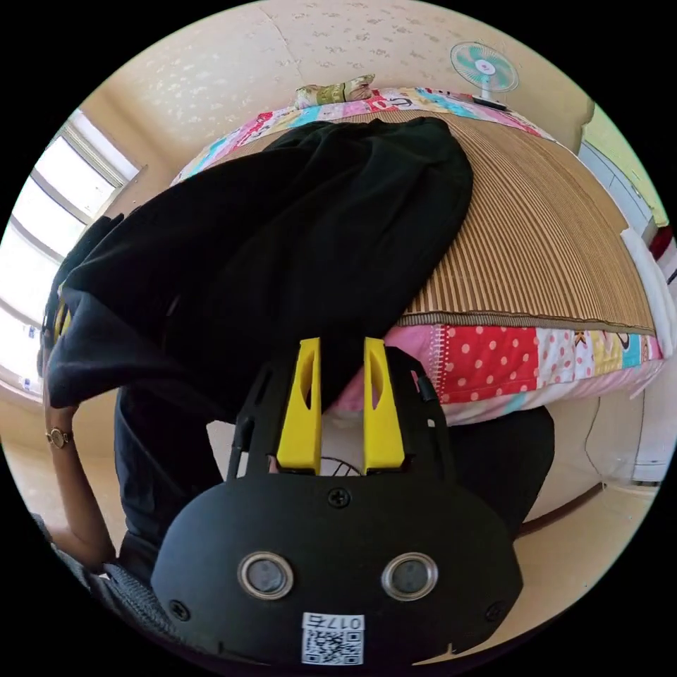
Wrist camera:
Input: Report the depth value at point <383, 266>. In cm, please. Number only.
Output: 18
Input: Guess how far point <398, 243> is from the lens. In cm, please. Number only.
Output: 18
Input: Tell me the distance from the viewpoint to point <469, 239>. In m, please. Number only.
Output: 0.17
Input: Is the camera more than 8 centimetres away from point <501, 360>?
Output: Yes
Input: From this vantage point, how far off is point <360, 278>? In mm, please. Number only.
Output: 179
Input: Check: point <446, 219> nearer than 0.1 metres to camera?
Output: No
